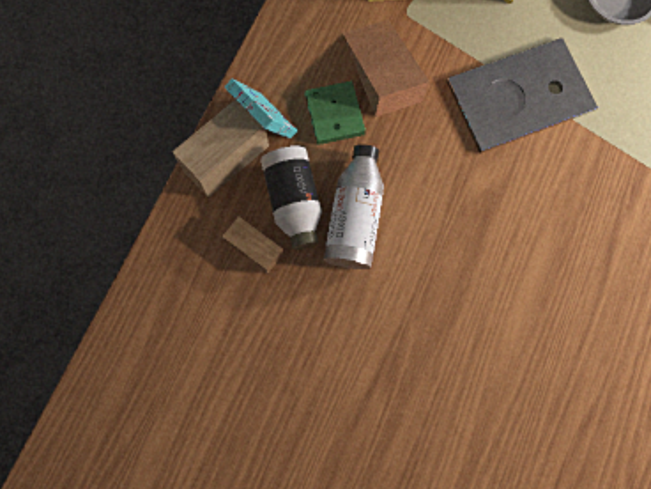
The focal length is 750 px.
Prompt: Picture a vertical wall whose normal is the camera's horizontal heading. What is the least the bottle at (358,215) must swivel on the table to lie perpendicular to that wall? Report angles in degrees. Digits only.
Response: 5

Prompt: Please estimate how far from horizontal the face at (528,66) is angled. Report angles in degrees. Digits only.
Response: 0

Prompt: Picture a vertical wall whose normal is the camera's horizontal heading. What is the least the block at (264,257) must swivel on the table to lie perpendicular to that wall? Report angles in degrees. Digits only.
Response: 58

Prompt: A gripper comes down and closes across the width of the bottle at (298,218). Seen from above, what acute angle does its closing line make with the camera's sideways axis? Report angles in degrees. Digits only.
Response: 19

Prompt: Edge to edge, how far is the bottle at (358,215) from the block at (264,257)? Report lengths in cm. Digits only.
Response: 4.7

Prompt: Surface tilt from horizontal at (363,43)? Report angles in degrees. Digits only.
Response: 27

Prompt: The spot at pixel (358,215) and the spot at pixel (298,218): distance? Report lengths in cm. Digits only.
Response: 6.6

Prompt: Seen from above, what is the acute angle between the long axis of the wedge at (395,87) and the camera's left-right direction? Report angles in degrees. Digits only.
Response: 70

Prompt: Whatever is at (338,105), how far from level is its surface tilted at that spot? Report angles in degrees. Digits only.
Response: 1

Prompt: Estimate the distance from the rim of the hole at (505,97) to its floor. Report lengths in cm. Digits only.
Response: 0.5

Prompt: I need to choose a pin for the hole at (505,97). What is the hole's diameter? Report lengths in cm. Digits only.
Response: 5.1

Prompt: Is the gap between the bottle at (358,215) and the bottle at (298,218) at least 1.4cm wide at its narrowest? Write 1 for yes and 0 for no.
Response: 0

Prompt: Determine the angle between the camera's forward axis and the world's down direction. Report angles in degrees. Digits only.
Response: 12

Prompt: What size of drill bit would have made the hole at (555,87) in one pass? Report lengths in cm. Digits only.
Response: 1.8

